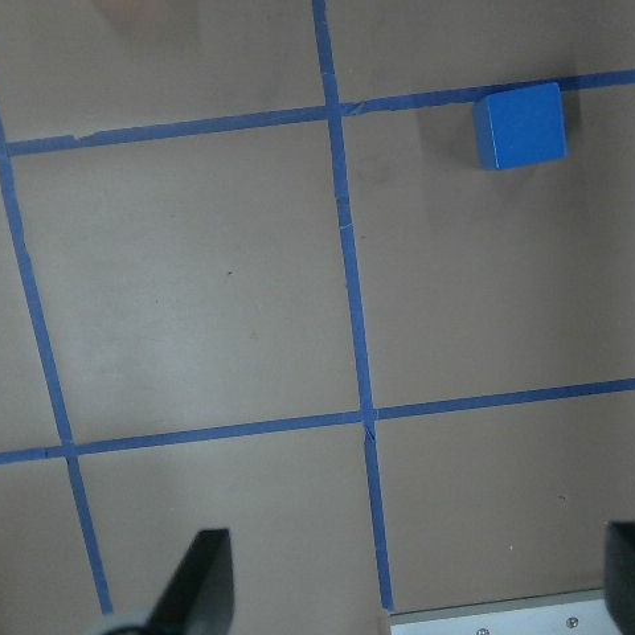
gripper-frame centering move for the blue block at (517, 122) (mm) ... right 86 / up 159
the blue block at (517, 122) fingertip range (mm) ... 324
